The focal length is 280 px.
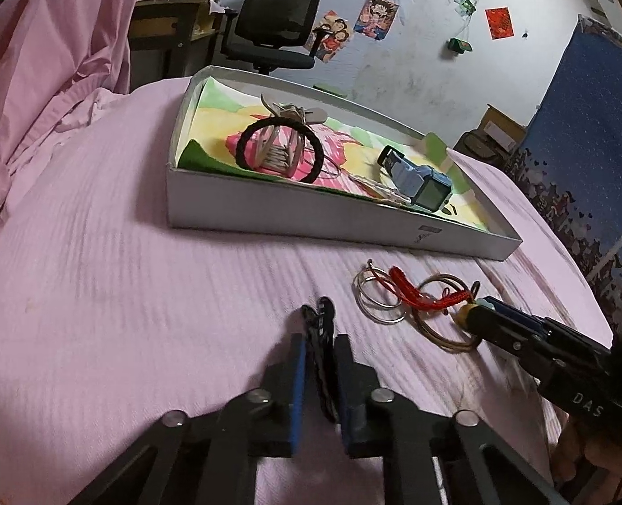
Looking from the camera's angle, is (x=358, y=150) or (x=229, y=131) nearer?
(x=229, y=131)

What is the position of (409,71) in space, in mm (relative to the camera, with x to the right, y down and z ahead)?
(775, -1488, 1808)

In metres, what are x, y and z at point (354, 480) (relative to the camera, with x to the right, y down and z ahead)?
(0.014, 0.075, 0.068)

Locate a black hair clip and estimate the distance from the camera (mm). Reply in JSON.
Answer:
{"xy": [322, 346], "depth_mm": 105}

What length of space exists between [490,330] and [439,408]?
0.205ft

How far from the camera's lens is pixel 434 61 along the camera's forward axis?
1.734m

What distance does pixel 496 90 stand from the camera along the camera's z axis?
6.381ft

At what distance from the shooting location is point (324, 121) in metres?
0.183

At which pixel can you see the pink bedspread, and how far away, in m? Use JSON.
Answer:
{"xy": [98, 297], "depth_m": 0.088}

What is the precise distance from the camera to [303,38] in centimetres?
137.1

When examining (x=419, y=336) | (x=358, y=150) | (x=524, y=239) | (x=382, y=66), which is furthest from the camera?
(x=382, y=66)

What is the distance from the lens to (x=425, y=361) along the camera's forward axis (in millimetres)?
119

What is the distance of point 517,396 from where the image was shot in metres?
0.129

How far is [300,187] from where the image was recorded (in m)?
0.129

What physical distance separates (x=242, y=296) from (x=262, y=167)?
0.362 feet

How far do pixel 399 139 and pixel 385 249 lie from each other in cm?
29.2

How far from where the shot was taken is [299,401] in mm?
73

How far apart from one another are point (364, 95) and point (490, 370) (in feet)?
7.440

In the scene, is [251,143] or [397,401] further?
[251,143]
